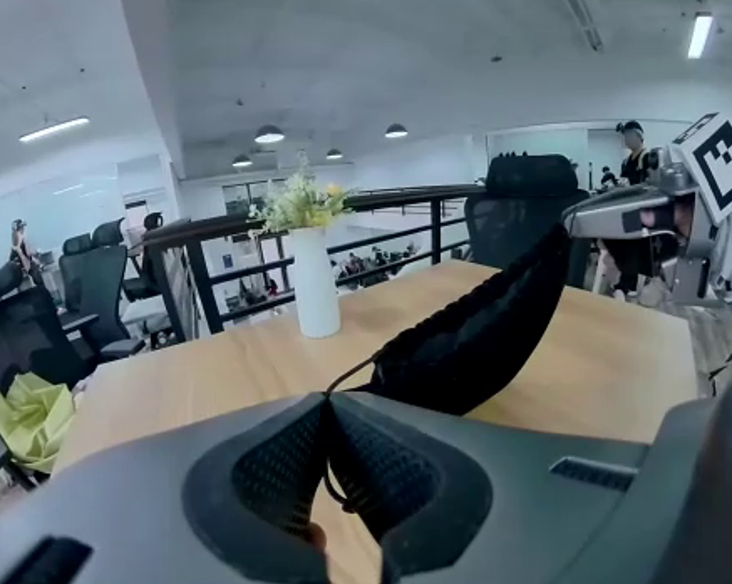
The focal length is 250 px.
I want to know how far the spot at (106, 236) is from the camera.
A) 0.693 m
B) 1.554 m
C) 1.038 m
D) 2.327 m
C)
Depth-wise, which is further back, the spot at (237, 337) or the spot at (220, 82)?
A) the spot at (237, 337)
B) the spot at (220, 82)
B)
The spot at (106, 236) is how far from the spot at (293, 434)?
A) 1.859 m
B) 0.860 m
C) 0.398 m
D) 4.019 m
A)
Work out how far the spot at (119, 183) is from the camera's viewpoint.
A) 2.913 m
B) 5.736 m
A)
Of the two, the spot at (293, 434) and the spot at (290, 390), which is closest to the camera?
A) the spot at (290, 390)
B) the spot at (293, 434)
B)
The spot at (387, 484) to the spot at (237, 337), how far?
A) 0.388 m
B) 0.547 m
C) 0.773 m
B)
